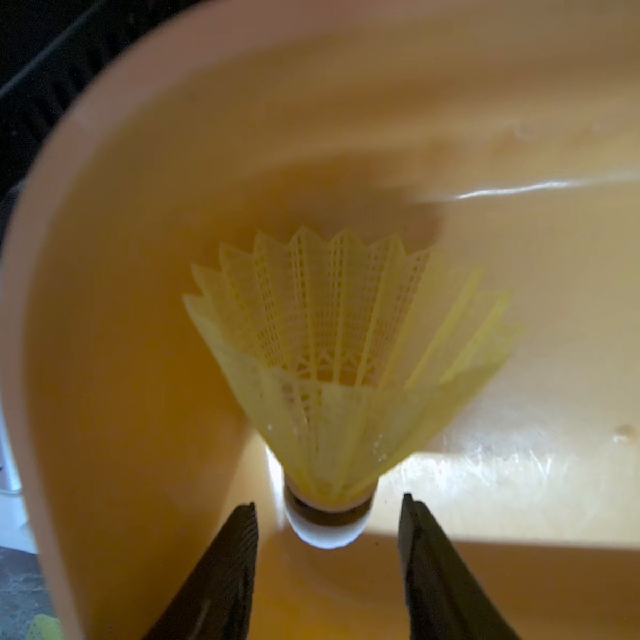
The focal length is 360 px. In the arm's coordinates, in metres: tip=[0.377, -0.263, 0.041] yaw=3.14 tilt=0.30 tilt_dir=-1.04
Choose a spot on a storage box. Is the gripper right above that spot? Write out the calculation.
Storage box: pixel (597, 333)
Going straight down, the gripper lands at: (328, 520)
Offset right in the image ≈ 0.069 m
Offset up in the image ≈ 0.045 m
Image right, in the arm's axes = (cos(yaw), sin(yaw)) = (cos(3.14), sin(3.14)) = (-1.000, 0.002)
Image up, in the arm's axes = (-sin(yaw), cos(yaw)) = (-0.002, -1.000)
Move = offset right × image right + offset up × image up = 0.069 × (-1.000, 0.002) + 0.045 × (-0.002, -1.000) = (-0.069, -0.045) m
Goal = tip + move = (0.377, -0.263) + (-0.069, -0.045) = (0.308, -0.308) m
Length of the move = √((-0.069)² + (-0.045)²) = 0.082 m
Lined up (within 0.02 m)? 0.082 ≥ 0.02, so no
